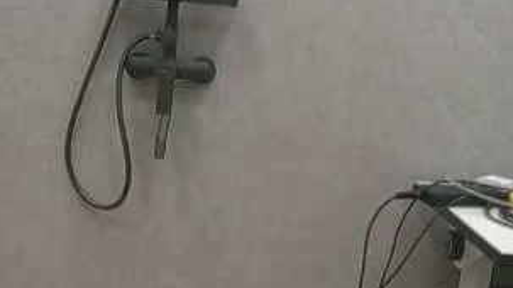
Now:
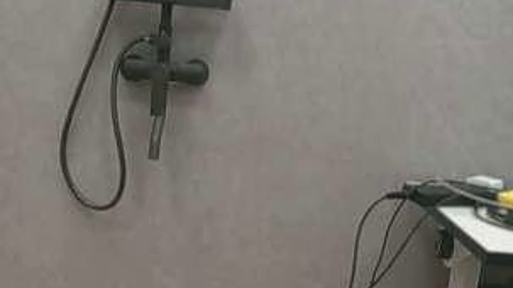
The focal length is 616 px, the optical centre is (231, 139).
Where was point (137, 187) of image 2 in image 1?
[143, 186]
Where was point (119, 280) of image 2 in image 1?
[124, 280]
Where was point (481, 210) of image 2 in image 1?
[493, 211]
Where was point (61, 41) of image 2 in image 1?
[66, 38]
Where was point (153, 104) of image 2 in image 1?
[158, 102]
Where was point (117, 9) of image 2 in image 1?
[122, 6]
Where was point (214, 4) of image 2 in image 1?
[220, 0]
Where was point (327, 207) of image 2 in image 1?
[335, 207]
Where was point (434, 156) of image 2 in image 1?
[444, 155]
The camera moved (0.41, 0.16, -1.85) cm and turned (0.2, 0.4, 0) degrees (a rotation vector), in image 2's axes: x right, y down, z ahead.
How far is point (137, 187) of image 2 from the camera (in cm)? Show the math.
In image 1: (143, 186)
Lens distortion: small
With the camera's turn undone = (143, 186) rotated by (-0.2, -0.4, 0) degrees = (139, 188)
Parallax in x = 139 - 137 = 2 px, too small to triangulate
Depth by eye ≈ 133.2 cm
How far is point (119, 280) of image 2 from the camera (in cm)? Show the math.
In image 1: (124, 280)
Lens distortion: small
With the camera's turn undone = (124, 280) rotated by (-0.2, -0.4, 0) degrees = (119, 282)
Parallax in y = 282 - 280 = 2 px, too small to triangulate
Depth by eye ≈ 136.7 cm
